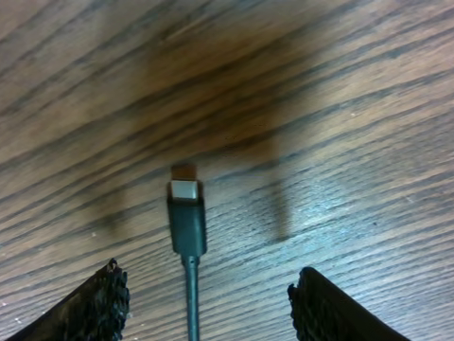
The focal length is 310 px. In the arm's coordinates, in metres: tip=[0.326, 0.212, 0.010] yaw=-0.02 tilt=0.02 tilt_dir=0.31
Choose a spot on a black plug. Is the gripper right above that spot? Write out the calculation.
Black plug: pixel (185, 200)
Spot straight below the gripper: (214, 247)
Offset right in the picture ≈ -0.009 m
Offset up in the picture ≈ 0.021 m
Picture right, in the arm's axes = (cos(yaw), sin(yaw)) = (cos(-0.02), sin(-0.02)) = (1.000, -0.020)
Picture up, in the arm's axes = (-sin(yaw), cos(yaw)) = (0.020, 1.000)
Move = offset right × picture right + offset up × picture up = -0.009 × (1.000, -0.020) + 0.021 × (0.020, 1.000) = (-0.009, 0.021) m
New position = tip + move = (0.326, 0.212) + (-0.009, 0.021) = (0.317, 0.233) m
Length of the move = √((-0.009)² + 0.021²) = 0.023 m
Lined up (within 0.02 m)? 0.023 ≥ 0.02, so no
